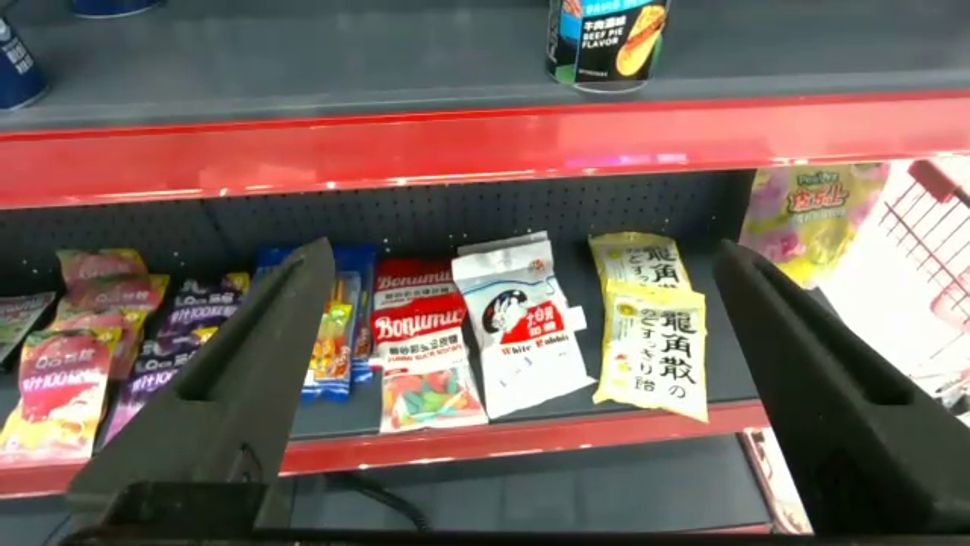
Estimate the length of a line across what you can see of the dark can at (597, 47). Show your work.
True size ≈ 6.1 cm
Opposite edges: (547, 47), (660, 47)
Apparent size = 660 − 547 = 113 px
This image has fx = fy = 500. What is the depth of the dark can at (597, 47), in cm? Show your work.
Depth = focal length × true size ÷ apparent size = 500 × 6.1 ÷ 113 = 27.0 cm
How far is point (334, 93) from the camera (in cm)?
28.7
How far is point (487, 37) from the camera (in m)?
0.343
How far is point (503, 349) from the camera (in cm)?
62.5
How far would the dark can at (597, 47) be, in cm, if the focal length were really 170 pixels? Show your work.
Depth = focal length × true size ÷ apparent size = 170 × 6.1 ÷ 113 = 9.2 cm
